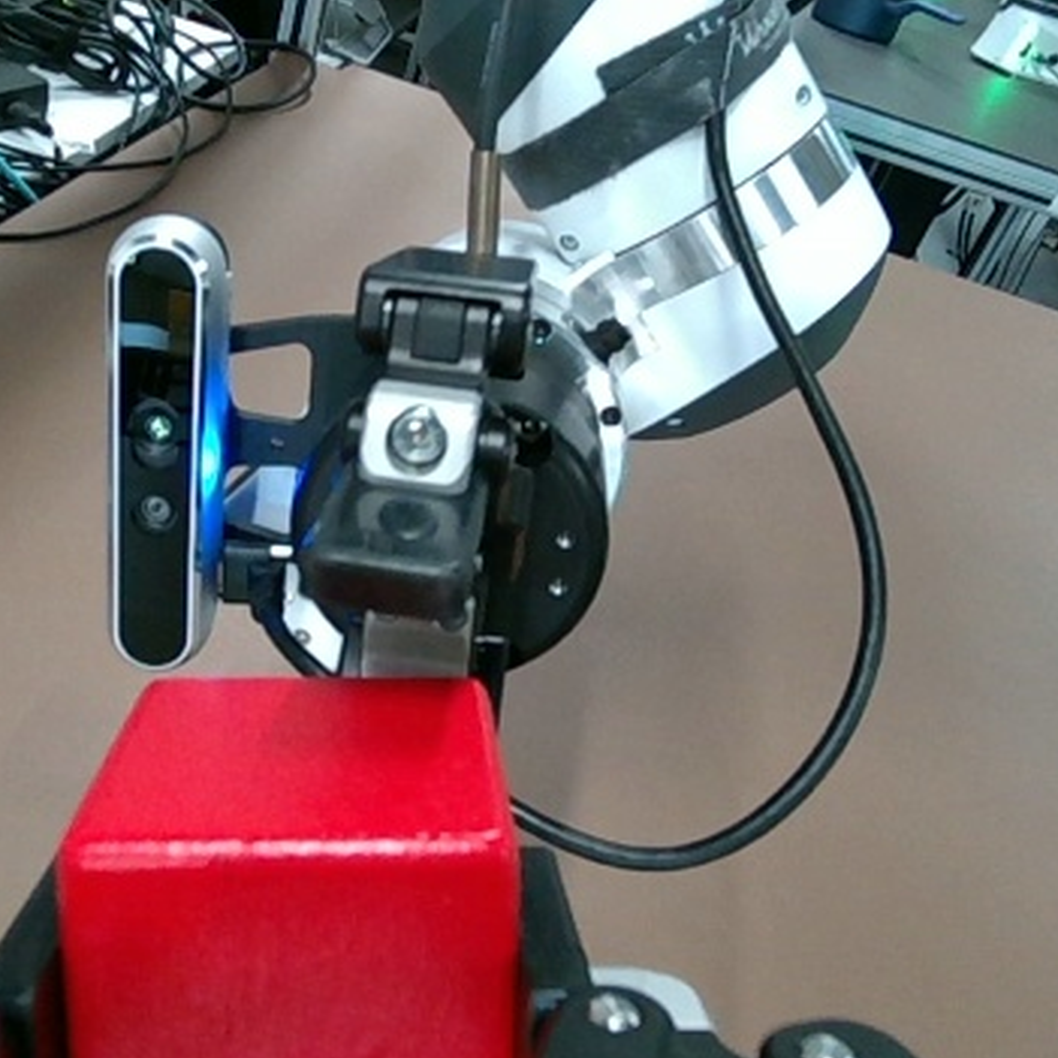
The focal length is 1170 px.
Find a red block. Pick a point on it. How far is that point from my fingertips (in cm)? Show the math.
Where the fingertips would meet: pixel (303, 910), depth: about 16.4 cm
Red block: pixel (290, 878), depth: about 11.6 cm
Forward = object depth - fingertip depth = 11.6 - 16.4 = -4.8 cm
Right of the fingertips: about 0.2 cm
Down from the fingertips: about -2.2 cm
Total distance = sqrt(forward^2 + right^2 + down^2) = sqrt((-4.8)^2 + 0.2^2 + (-2.2)^2) = 5.3 cm
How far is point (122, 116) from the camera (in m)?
1.087
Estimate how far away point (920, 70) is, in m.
2.148
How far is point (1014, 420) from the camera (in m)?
0.976
